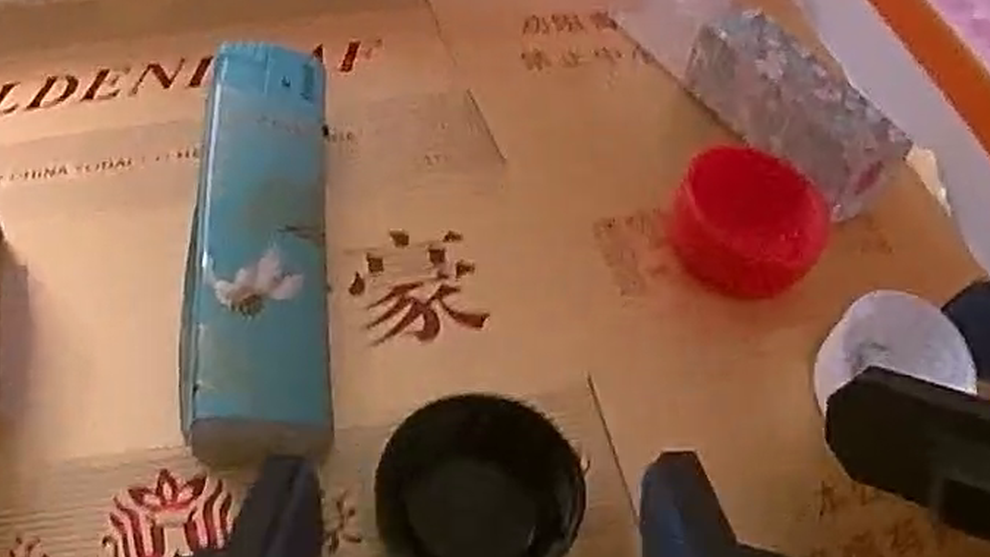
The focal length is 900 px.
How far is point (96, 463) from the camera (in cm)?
12.9
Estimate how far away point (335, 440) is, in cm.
13.7
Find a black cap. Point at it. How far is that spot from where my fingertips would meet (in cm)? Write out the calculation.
Where the fingertips would meet: at (486, 479), depth ≈ 13.1 cm
Black cap: at (478, 493), depth ≈ 12.9 cm
Forward = object depth − fingertip depth = 12.9 − 13.1 = -0.2 cm
Right of the fingertips ≈ -0.1 cm
Down from the fingertips ≈ 0.2 cm
Straight-line distance = √(forward² + right² + down²) = √((-0.2)² + (-0.1)² + 0.2²) = 0.3 cm
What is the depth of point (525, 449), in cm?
13.1
